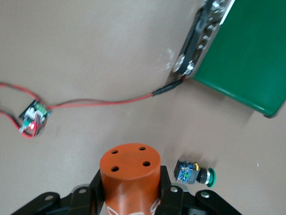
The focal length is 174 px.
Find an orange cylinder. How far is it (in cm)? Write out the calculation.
Pixel: (129, 166)
Edges: (101, 179), (159, 179)
Size in the image = 159 - 101 = 58 px
Physical size: about 4.1 cm
Depth = focal length * physical size / size in the image = 174 * 4.1 / 58 = 12.3 cm
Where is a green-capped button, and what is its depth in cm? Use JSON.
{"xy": [195, 173], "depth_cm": 33.8}
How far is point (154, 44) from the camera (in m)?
0.30
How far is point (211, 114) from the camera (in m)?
0.34
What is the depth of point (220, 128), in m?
0.35
